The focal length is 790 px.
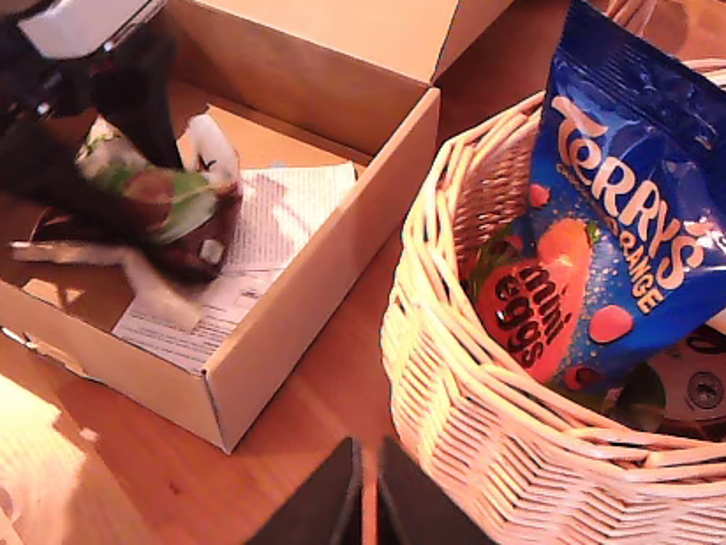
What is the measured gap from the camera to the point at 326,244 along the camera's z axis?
0.35 metres

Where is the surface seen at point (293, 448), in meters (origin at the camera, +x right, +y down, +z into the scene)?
(-0.032, 0.081, 0.362)

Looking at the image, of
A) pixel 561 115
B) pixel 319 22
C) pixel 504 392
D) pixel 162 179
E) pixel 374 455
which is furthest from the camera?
pixel 319 22

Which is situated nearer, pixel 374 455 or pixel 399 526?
pixel 399 526

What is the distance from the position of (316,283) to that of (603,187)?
0.14m

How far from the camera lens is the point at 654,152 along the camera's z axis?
0.26m

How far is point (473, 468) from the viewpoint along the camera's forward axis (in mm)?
281

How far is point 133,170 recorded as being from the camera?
392 millimetres

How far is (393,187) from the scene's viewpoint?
0.41m

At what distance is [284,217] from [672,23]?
0.31 m

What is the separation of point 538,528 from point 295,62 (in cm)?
28.5

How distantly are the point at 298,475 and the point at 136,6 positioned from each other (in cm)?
20.5

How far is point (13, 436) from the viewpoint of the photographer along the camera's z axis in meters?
0.37

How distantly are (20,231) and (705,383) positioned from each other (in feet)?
1.16

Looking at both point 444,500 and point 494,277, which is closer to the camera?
point 444,500

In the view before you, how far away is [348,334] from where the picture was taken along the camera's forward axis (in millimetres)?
401

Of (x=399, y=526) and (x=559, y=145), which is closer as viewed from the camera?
(x=399, y=526)

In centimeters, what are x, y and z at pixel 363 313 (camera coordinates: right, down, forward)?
(0.0, 2.1, 40.8)

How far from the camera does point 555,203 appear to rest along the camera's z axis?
0.973 feet

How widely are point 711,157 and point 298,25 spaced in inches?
11.00

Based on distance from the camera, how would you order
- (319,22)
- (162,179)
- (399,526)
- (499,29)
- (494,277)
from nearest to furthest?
(399,526) < (494,277) < (162,179) < (319,22) < (499,29)

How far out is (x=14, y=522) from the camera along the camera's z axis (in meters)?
0.34

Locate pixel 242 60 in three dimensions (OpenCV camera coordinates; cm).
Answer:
(-7.1, -12.4, 47.0)
